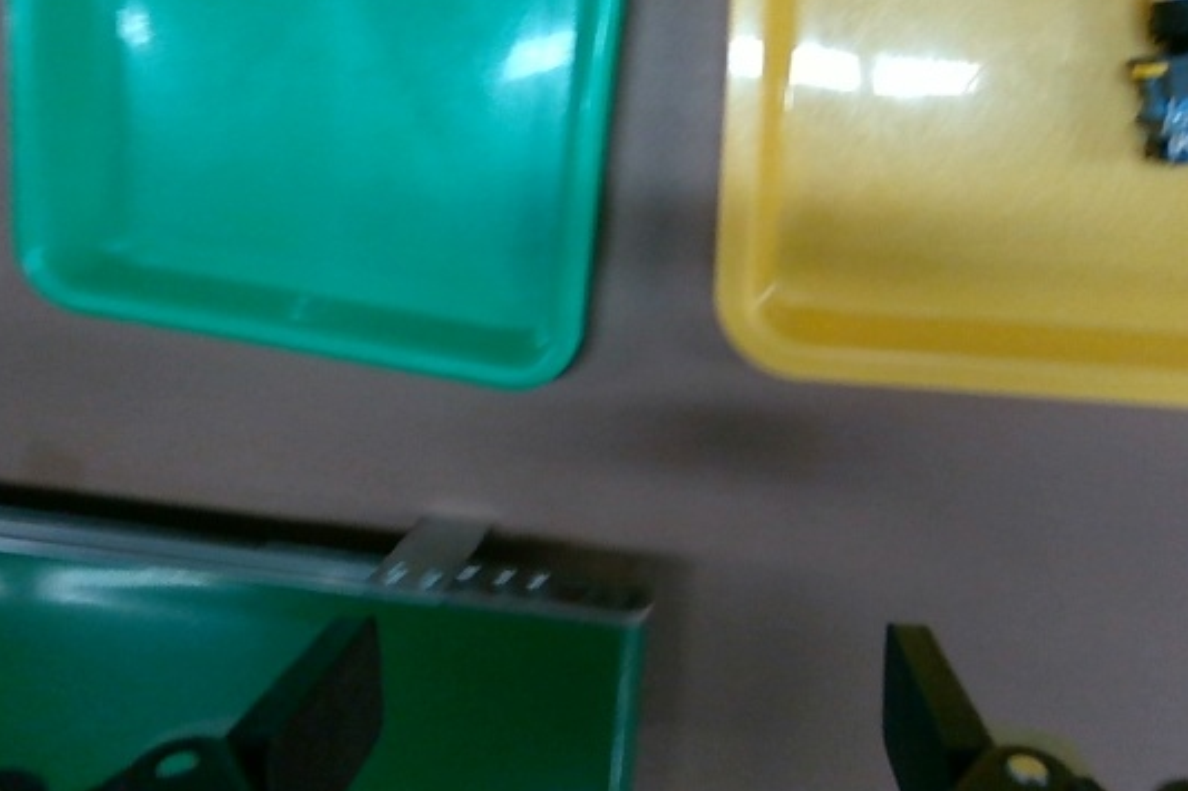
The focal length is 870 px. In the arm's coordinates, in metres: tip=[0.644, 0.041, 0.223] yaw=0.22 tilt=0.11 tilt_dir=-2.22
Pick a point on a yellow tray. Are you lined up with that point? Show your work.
Yellow tray: pixel (950, 217)
Spot straight below the gripper: (712, 369)
Gap right in the picture ~ 0.100 m
Gap up in the picture ~ 0.068 m
Picture right, in the arm's axes = (cos(yaw), sin(yaw)) = (cos(0.22), sin(0.22)) = (0.976, 0.218)
Picture up, in the arm's axes = (-sin(yaw), cos(yaw)) = (-0.218, 0.976)
Move = gap right * picture right + gap up * picture up = 0.100 * (0.976, 0.218) + 0.068 * (-0.218, 0.976) = (0.083, 0.088) m
Target = tip + move = (0.644, 0.041) + (0.083, 0.088) = (0.727, 0.129) m
Length of the move = sqrt(0.083**2 + 0.088**2) = 0.121 m
Lined up (within 0.02 m)? 0.121 >= 0.02, so no
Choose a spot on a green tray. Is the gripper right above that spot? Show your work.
Green tray: pixel (317, 25)
Spot straight below the gripper: (712, 369)
Gap right in the picture ~ -0.167 m
Gap up in the picture ~ 0.150 m
Picture right, in the arm's axes = (cos(yaw), sin(yaw)) = (cos(0.22), sin(0.22)) = (0.976, 0.218)
Picture up, in the arm's axes = (-sin(yaw), cos(yaw)) = (-0.218, 0.976)
Move = gap right * picture right + gap up * picture up = -0.167 * (0.976, 0.218) + 0.150 * (-0.218, 0.976) = (-0.196, 0.110) m
Target = tip + move = (0.644, 0.041) + (-0.196, 0.110) = (0.448, 0.151) m
Length of the move = sqrt((-0.196)**2 + 0.110**2) = 0.225 m
Lined up (within 0.02 m)? 0.225 >= 0.02, so no
